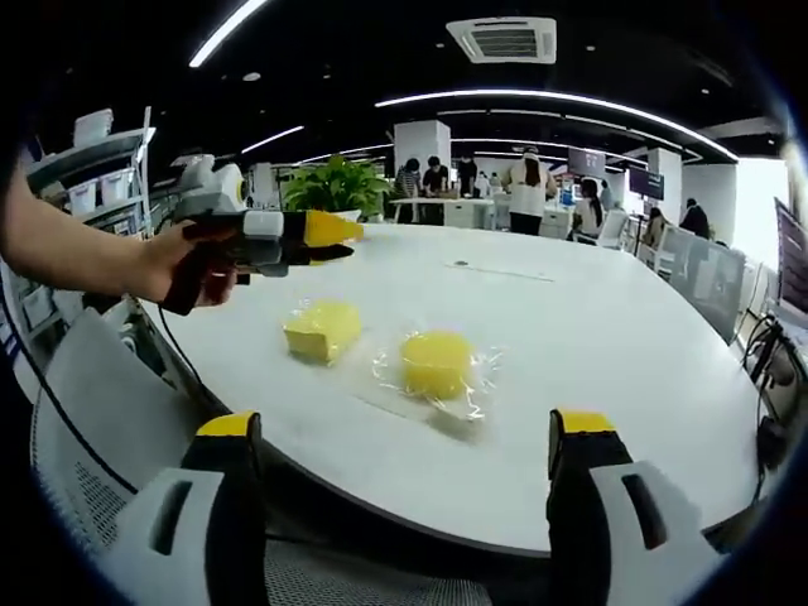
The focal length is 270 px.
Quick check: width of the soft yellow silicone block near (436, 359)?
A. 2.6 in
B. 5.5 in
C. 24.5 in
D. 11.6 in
A. 2.6 in
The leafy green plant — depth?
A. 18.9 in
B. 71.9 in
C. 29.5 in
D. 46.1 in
C. 29.5 in
